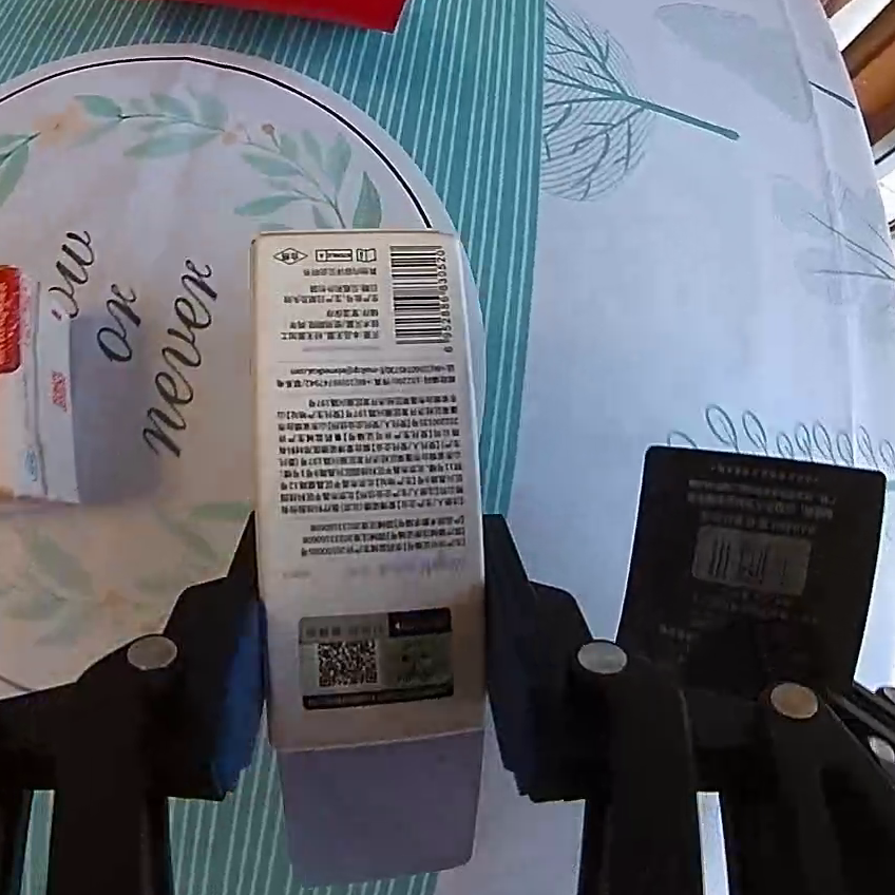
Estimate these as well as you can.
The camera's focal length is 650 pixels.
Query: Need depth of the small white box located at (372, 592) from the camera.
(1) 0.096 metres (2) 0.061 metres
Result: (1)
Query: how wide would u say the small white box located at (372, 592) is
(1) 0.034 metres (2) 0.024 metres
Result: (1)
